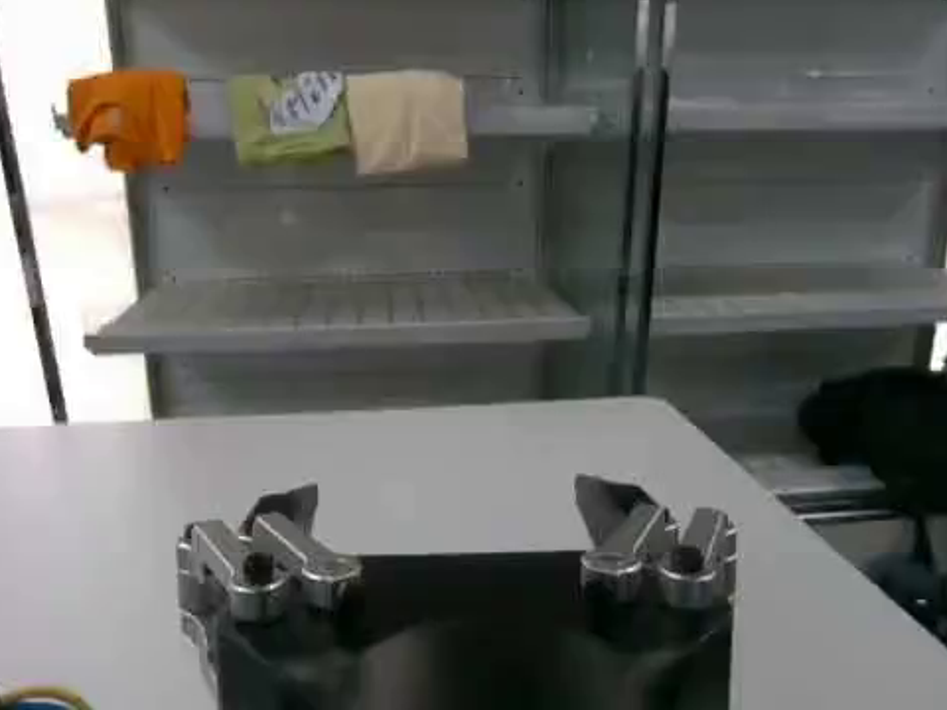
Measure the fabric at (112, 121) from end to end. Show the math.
Physical size: about 18.2 cm
Edges: (72, 125), (186, 115)
Apparent size = sqrt((186 - 72)^2 + (125 - 115)^2) = 114 px
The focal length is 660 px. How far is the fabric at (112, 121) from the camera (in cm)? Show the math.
Distance = focal length * physical size / apparent size = 660 * 18.2 / 114 = 105.4 cm
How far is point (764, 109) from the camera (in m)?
1.112
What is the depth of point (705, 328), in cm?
122.1
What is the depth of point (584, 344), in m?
1.283
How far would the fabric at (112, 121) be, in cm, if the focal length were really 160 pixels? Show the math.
Distance = focal length * physical size / apparent size = 160 * 18.2 / 114 = 25.5 cm
